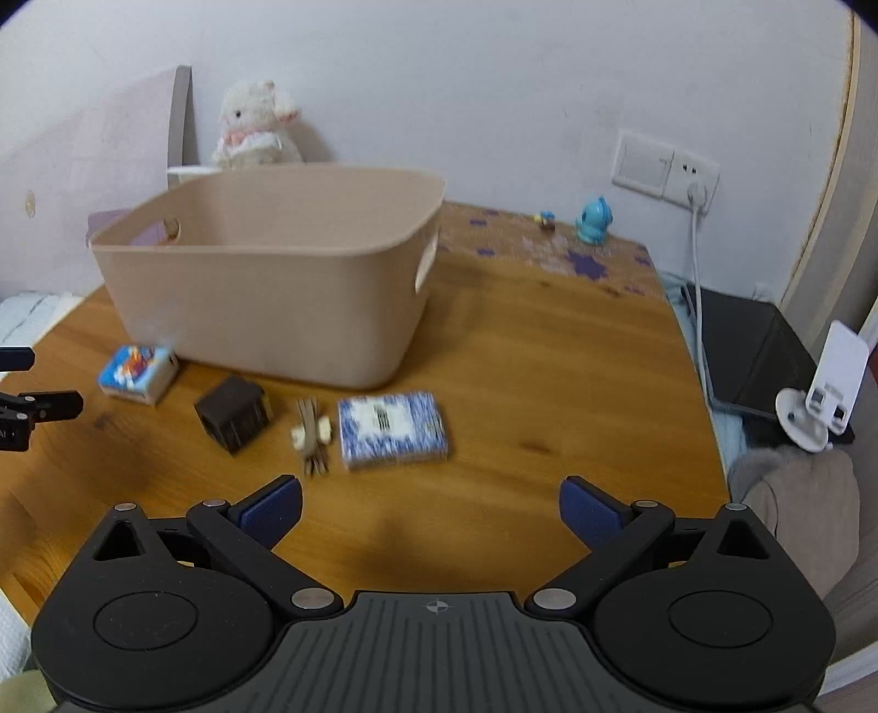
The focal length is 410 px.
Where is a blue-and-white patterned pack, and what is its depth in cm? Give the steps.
Location: (391, 428)
Opposite edges: (339, 434), (444, 423)
Span in pixels = sqrt((444 - 339)**2 + (434 - 423)**2) = 106 px
Physical span ~ 6.5 cm
Distance from the camera = focal length * physical span / span in pixels = 410 * 6.5 / 106 = 25.1 cm
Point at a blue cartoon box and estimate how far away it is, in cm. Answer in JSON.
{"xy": [139, 374], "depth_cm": 26.8}
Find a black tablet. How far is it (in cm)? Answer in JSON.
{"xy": [757, 351], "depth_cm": 45.2}
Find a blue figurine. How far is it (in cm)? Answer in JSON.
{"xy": [593, 221], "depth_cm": 52.4}
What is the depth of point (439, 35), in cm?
44.3
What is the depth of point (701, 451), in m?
0.276
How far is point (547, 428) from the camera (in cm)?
28.7
